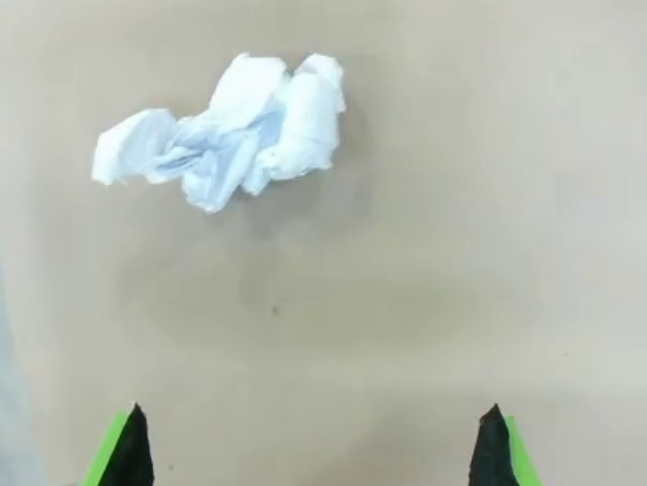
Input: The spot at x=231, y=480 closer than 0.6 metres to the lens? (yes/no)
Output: yes
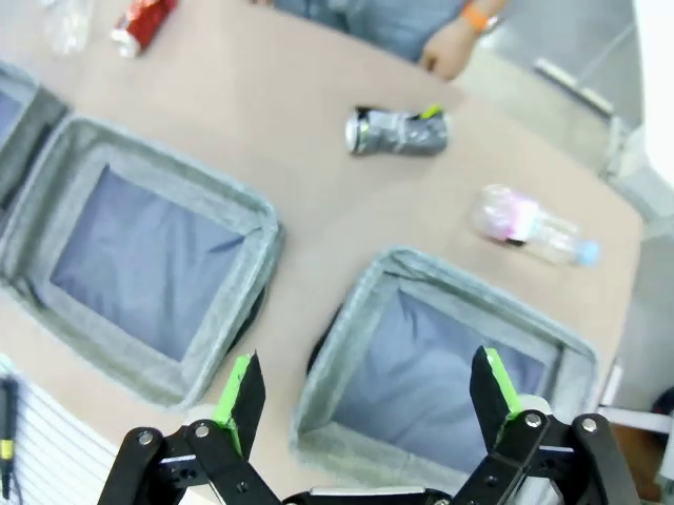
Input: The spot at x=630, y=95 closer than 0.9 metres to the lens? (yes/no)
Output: no
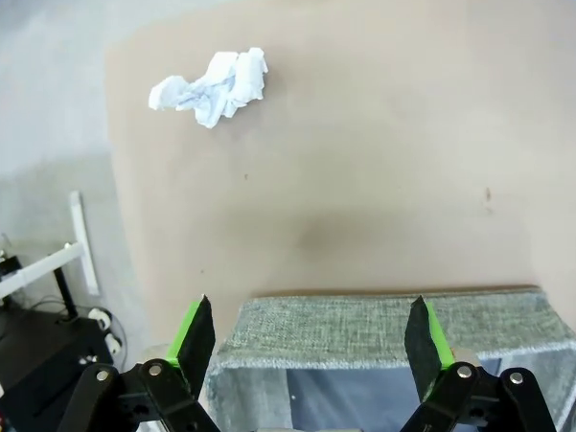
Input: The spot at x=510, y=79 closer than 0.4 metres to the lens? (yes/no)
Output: yes
